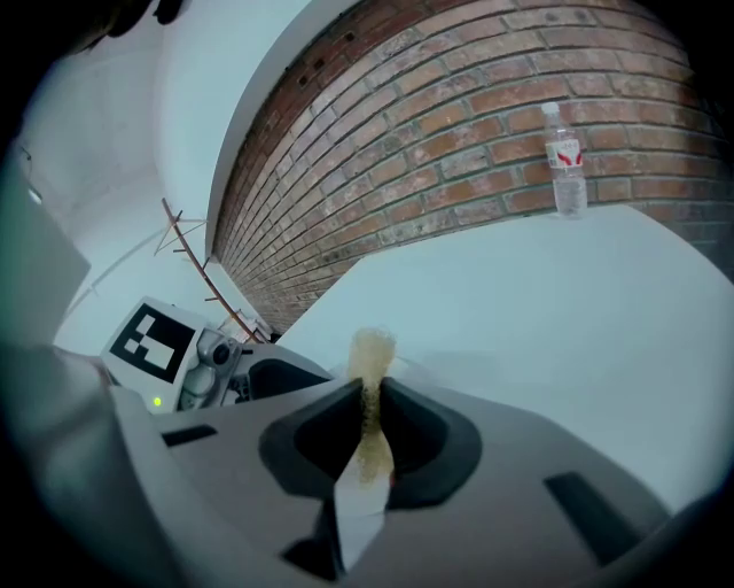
Looking at point column 305, row 343 and point column 443, row 252, what sits nearer the lens is point column 305, row 343.
Looking at point column 510, row 154 and point column 400, row 190, what sits nearer the lens is point column 510, row 154.
Looking at point column 322, row 177 and point column 526, row 340, what sits nearer the lens is point column 526, row 340.
From the viewpoint of this photo, point column 366, row 215 is 526 millimetres away.
Point column 526, row 340 lies at a distance from point column 443, row 252 of about 274 millimetres.
Point column 366, row 215 and point column 400, row 190 are 141 millimetres apart.
Taking depth into account, point column 305, row 343 and point column 510, row 154 are 586 millimetres apart.
